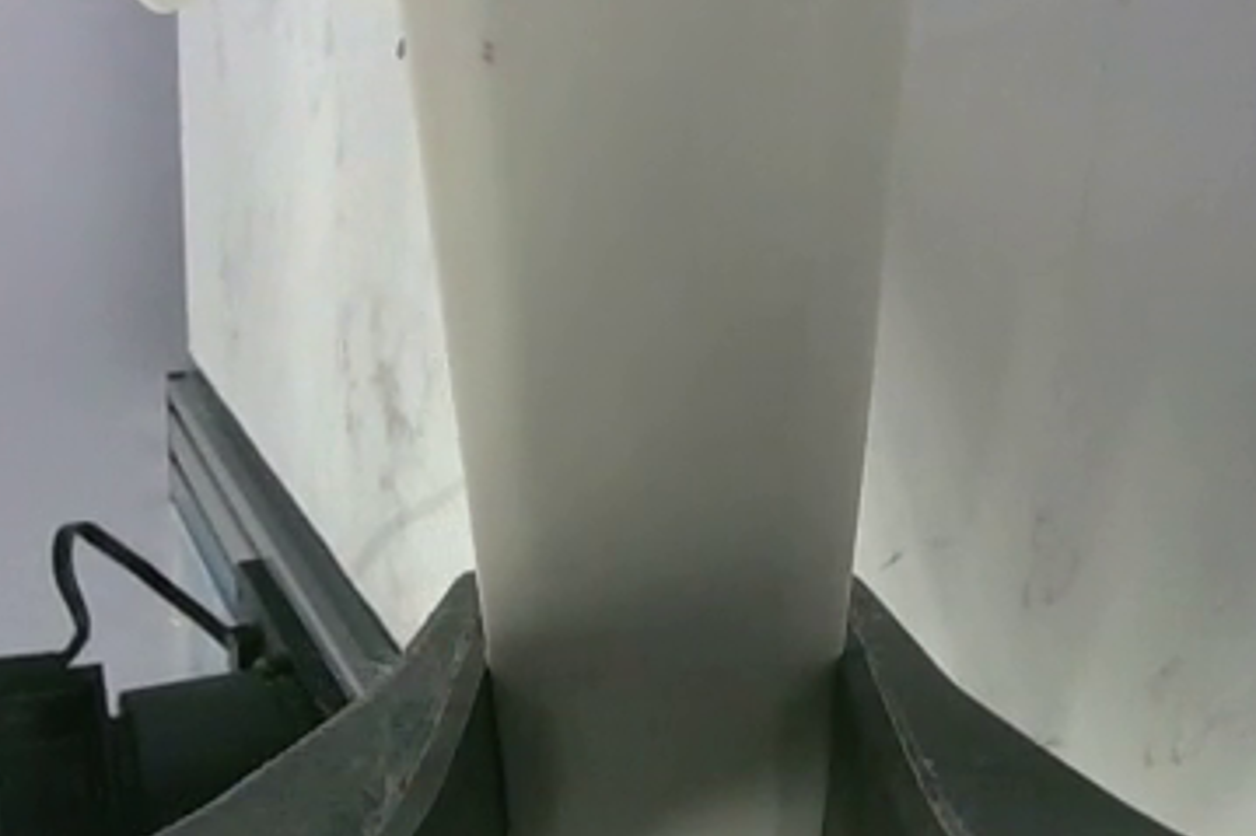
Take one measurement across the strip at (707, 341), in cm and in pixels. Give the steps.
Physical size ≈ 3.0 cm
Edges: (448, 352), (875, 335)
Size in pixels = √((875 − 448)² + (352 − 335)²) = 427 px
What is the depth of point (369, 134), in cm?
39.9
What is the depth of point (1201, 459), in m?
0.150
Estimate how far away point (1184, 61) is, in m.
0.148
